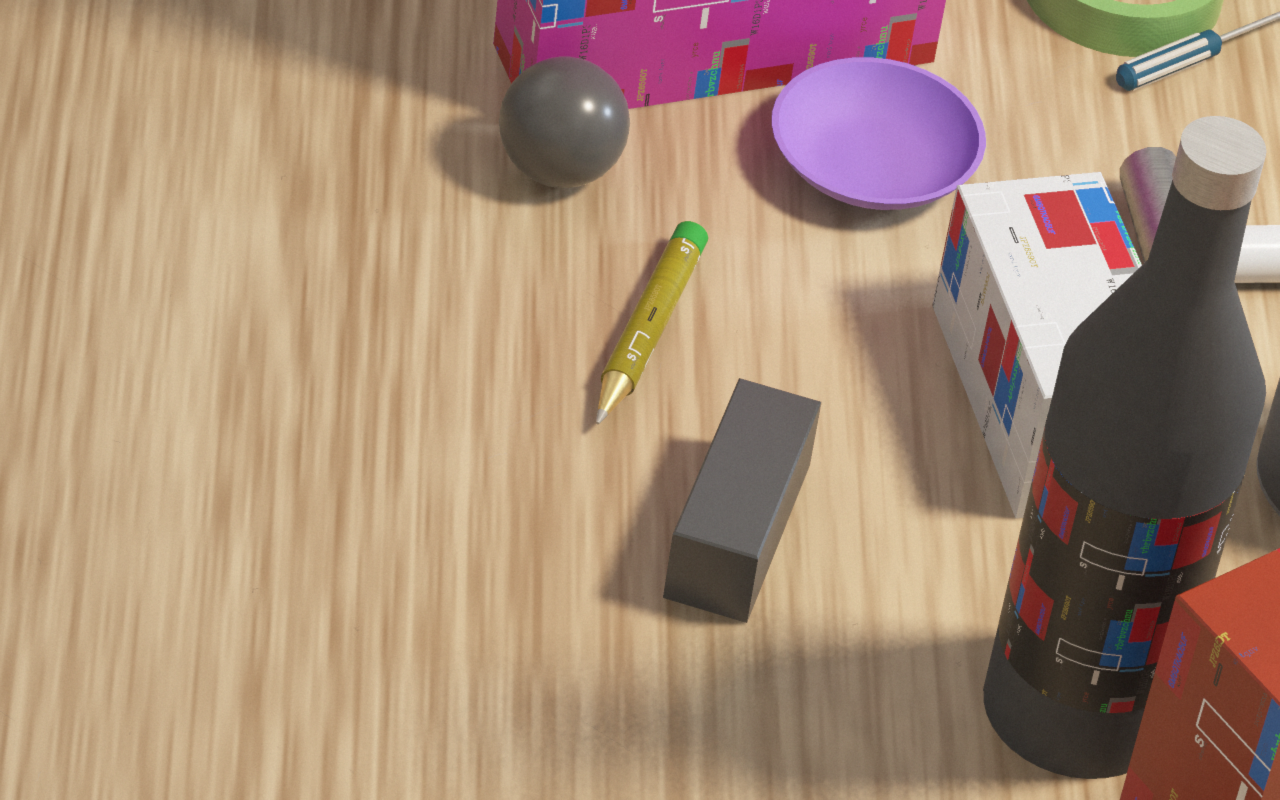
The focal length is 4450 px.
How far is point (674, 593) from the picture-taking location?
1775 mm

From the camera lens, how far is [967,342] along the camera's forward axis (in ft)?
6.128

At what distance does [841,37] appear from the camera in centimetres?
199.1

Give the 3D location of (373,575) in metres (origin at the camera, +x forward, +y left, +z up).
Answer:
(1.773, 0.106, -0.070)

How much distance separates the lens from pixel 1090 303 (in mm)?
1818

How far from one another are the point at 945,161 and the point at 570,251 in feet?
0.585

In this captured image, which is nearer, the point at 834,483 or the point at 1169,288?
the point at 1169,288

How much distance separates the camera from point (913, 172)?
196.4 centimetres

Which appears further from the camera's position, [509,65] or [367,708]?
[509,65]

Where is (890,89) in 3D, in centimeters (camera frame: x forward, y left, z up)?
(198.9, -11.2, 13.9)

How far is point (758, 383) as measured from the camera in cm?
181.3

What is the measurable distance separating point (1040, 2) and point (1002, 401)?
0.941 feet

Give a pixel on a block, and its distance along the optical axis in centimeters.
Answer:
[741, 500], 176.7 centimeters

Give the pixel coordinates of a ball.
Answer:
(564, 122)

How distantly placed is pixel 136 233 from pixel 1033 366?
39.2cm

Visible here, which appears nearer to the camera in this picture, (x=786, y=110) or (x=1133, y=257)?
(x=1133, y=257)

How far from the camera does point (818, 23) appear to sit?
1.980 metres

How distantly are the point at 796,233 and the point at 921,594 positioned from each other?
211mm

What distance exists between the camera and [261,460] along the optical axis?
181.0 centimetres
